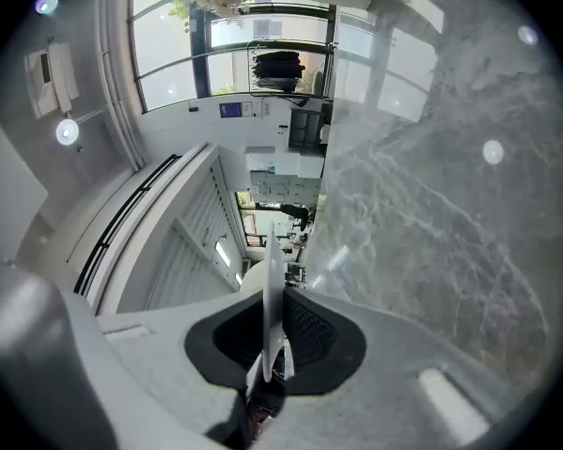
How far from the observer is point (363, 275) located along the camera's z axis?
25.0cm

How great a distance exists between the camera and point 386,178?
0.640 ft

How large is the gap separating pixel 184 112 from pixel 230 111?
1.06m

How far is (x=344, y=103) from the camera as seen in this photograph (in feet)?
1.00

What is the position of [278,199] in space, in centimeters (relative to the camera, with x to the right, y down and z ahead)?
(-7.1, -63.4, 349.4)

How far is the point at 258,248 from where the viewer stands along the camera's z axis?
579.0 centimetres

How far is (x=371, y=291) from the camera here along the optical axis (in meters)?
0.22

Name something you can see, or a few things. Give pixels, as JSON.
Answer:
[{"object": "plate", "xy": [272, 262]}]

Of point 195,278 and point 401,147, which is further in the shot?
point 195,278

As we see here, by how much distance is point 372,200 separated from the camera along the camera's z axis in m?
0.24

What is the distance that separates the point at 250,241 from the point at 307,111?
16.511ft

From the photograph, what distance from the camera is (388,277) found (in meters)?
0.18

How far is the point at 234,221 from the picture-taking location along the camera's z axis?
15.700ft

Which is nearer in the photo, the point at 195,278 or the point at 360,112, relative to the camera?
the point at 360,112

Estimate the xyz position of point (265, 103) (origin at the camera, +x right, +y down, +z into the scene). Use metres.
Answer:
(-0.297, -2.276, 2.150)

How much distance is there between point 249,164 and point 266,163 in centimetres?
37.0

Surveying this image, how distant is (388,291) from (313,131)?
9.820 ft
